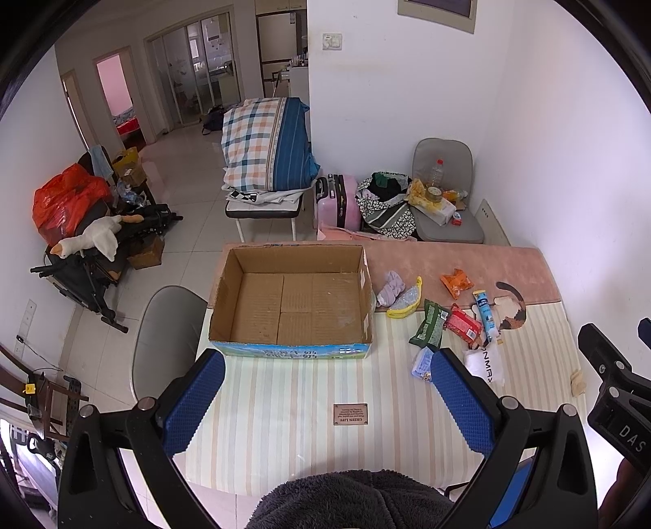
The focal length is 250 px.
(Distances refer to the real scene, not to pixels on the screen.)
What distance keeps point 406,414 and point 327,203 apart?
41.57 inches

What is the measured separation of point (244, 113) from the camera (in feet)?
3.645

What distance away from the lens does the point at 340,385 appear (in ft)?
1.712

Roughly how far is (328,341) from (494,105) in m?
1.450

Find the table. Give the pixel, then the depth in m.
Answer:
[284,407], 0.494 m

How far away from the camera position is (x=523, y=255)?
2.365ft

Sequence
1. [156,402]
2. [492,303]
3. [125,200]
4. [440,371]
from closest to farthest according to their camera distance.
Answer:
[156,402]
[440,371]
[492,303]
[125,200]

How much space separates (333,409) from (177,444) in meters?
0.492

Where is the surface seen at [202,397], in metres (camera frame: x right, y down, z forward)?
(-0.051, 0.051, 0.086)

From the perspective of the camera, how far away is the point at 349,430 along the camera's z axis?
46.3cm

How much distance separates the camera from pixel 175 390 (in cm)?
7.6

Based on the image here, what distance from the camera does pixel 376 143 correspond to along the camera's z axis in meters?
1.224

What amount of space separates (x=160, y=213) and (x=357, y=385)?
6.476ft

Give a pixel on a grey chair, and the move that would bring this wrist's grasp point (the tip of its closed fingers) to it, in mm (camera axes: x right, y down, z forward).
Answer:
(162, 333), offset (-401, 109, 382)

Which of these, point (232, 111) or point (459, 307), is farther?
point (232, 111)

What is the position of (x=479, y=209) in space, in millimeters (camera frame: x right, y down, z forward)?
(920, -392, 1246)

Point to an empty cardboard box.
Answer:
(293, 301)

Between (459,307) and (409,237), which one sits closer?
(459,307)

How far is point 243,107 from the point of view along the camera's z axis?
112.6cm

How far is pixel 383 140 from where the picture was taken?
3.952 feet
